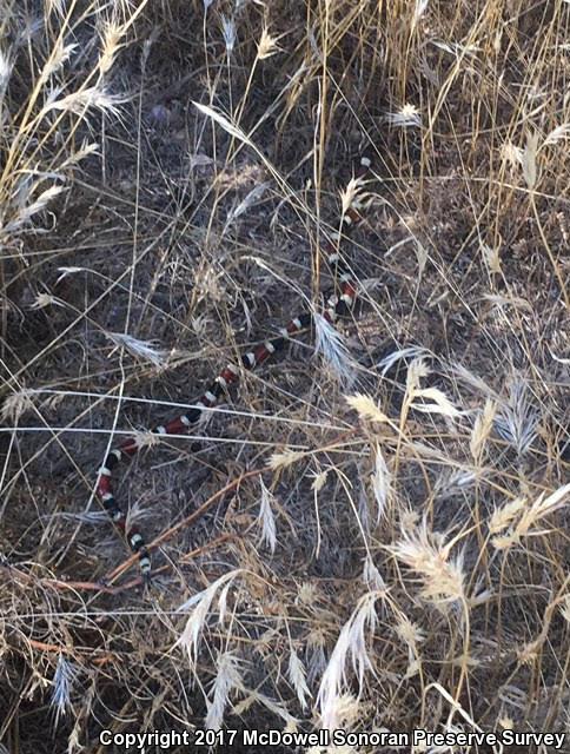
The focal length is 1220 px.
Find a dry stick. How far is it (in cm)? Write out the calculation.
Location: (210, 503)
Edge pixels: (106, 576), (353, 428)
Size in pixels = √((353 − 106)² + (576 − 428)²) = 288 px
True size ≈ 21.0 cm
Depth = focal length × true size ÷ size in pixels = 1220 × 21.0 ÷ 288 = 89.0 cm
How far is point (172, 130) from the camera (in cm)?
105.7
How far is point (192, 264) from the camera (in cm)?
99.5
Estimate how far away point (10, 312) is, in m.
0.953
